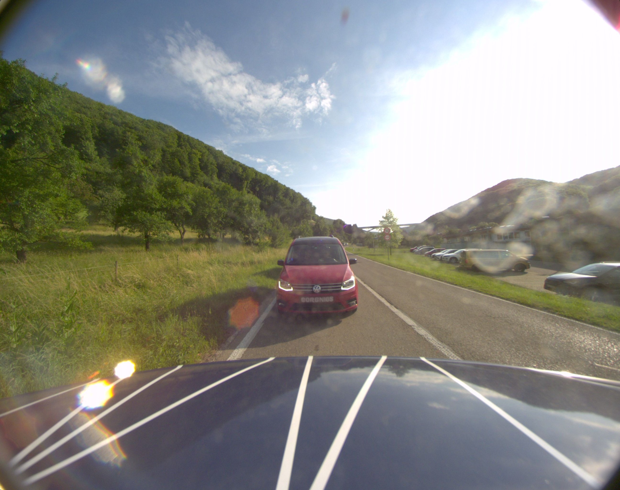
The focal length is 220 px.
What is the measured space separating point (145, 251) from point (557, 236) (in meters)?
43.1

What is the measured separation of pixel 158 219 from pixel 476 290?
21.7 metres

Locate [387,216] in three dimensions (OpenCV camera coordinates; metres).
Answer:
(12.99, -5.27, 37.00)

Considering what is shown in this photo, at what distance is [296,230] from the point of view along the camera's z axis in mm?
61988

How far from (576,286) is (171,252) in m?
25.6

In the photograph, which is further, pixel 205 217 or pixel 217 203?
pixel 217 203

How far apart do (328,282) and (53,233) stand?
16.8 metres

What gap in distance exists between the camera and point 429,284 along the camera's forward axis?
8738 millimetres

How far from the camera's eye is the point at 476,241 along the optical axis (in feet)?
184

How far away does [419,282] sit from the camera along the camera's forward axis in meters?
8.97

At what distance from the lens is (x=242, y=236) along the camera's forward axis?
24.5m

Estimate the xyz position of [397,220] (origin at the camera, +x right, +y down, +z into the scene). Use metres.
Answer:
(14.49, -4.57, 36.67)

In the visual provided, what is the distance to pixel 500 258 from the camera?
1869cm

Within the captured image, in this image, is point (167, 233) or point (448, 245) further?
point (448, 245)

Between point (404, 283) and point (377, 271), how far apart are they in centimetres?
414

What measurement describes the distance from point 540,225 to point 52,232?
48.9 metres

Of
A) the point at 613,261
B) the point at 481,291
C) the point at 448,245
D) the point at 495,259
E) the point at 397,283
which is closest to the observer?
the point at 481,291

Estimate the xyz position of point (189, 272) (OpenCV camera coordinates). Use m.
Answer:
(-6.09, 1.23, 10.89)

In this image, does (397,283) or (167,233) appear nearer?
(397,283)

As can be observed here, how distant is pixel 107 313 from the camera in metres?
4.64

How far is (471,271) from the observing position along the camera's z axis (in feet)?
66.9

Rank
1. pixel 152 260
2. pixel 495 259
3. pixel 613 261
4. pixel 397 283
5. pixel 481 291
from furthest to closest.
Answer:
pixel 613 261
pixel 495 259
pixel 152 260
pixel 397 283
pixel 481 291

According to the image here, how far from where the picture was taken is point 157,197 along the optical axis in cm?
1793
